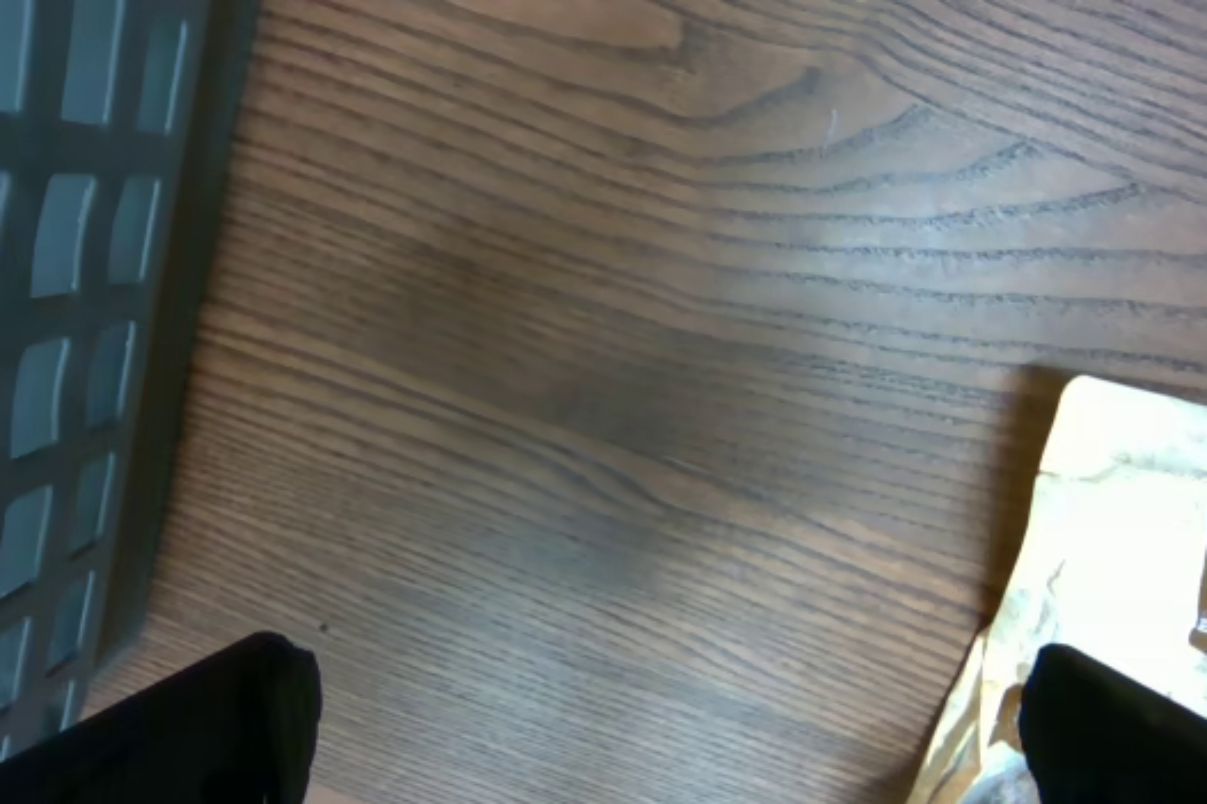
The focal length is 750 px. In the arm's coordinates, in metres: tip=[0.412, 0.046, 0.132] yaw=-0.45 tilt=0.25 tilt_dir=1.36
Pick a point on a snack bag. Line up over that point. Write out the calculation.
Snack bag: at (1201, 571)
Going straight down, the gripper lands at: (686, 427)
Error right in the picture ≈ 0.152 m
Error up in the picture ≈ -0.036 m
Picture right, in the arm's axes = (cos(yaw), sin(yaw)) = (cos(-0.45), sin(-0.45)) = (0.900, -0.435)
Picture up, in the arm's axes = (-sin(yaw), cos(yaw)) = (0.435, 0.900)
Move = error right * picture right + error up * picture up = 0.152 * (0.900, -0.435) + (-0.036) * (0.435, 0.900) = (0.121, -0.099) m
Target = tip + move = (0.412, 0.046) + (0.121, -0.099) = (0.533, -0.053) m
Distance to move = sqrt(0.121^2 + (-0.099)^2) = 0.156 m
Already lined up (within 0.02 m)? 0.156 >= 0.02, so no
